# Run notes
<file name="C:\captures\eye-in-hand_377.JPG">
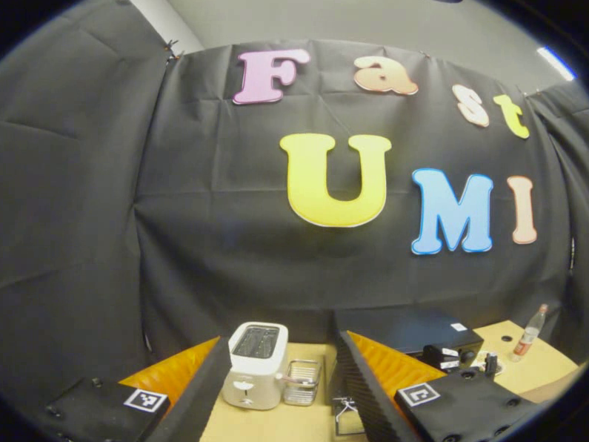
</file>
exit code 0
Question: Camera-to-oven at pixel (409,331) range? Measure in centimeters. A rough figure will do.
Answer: Roughly 46 cm from the viewpoint.

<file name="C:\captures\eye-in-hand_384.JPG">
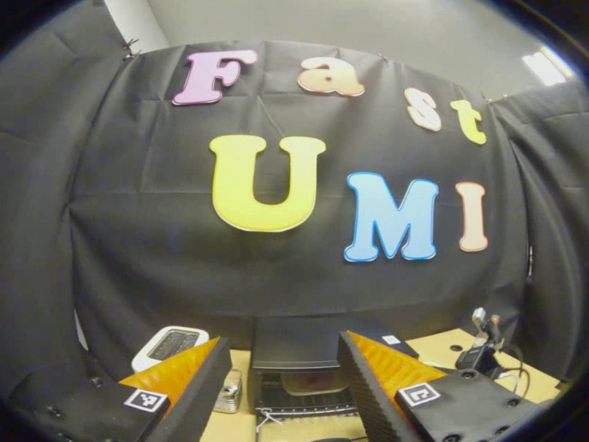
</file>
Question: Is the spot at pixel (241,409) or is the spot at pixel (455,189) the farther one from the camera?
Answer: The spot at pixel (455,189) is farther.

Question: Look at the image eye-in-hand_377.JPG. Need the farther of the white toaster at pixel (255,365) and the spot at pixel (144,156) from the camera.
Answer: It's the spot at pixel (144,156).

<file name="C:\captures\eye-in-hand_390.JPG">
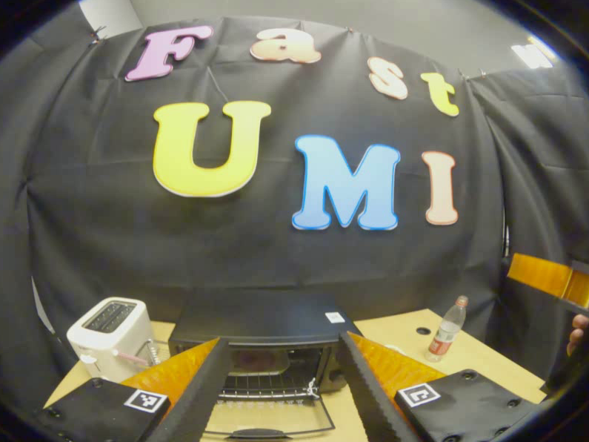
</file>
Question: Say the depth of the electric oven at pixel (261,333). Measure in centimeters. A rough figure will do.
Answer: I'd say 38 cm.

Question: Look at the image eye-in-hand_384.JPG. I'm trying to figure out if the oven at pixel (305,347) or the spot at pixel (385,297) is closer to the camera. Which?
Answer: Should be the oven at pixel (305,347).

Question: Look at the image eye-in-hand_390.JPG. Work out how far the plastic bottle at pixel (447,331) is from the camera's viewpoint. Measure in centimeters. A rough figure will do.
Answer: The depth is 43 cm.

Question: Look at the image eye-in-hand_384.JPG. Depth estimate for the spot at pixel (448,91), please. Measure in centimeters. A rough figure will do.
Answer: Somewhere near 83 cm.

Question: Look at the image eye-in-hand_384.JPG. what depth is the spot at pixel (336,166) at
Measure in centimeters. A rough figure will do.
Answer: 74 cm or so.

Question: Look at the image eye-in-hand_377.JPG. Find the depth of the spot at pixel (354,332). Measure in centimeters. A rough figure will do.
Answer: I'd estimate 48 cm.

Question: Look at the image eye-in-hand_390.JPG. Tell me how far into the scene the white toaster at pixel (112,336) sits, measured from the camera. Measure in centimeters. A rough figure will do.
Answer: Somewhere near 30 cm.

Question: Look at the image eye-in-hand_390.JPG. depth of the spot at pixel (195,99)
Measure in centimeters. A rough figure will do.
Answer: It's 60 cm away.

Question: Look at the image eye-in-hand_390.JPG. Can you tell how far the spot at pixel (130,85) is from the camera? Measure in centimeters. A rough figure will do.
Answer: The depth is 54 cm.

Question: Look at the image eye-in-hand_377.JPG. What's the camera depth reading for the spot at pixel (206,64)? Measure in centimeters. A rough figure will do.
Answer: Looks like 74 cm.

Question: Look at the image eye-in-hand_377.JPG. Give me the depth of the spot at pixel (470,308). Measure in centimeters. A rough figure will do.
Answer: It's roughly 68 cm from the lens.

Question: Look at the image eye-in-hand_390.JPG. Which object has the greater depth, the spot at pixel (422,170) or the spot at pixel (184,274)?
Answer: The spot at pixel (422,170) is deeper.

